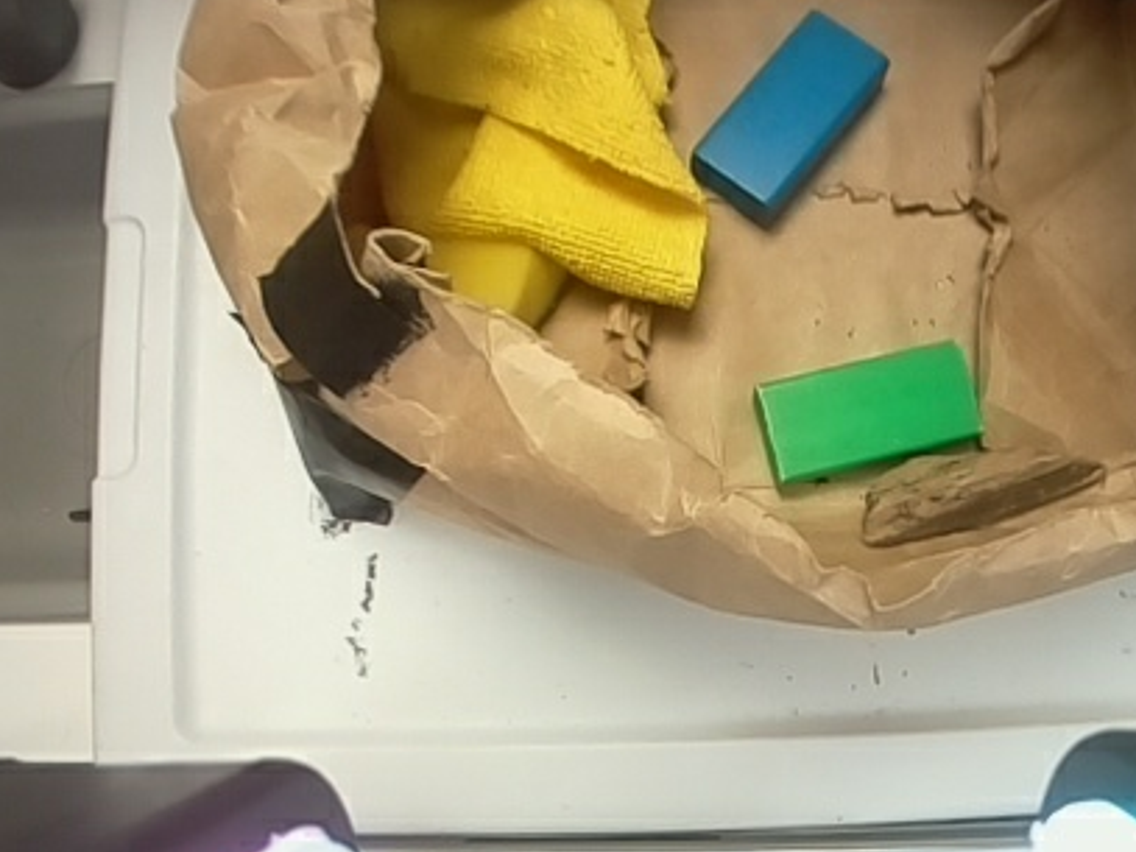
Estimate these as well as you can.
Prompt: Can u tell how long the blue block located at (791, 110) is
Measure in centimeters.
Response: About 6.4 cm

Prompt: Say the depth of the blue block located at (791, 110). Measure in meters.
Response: About 0.270 m

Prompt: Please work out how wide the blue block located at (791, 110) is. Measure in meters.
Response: About 0.032 m

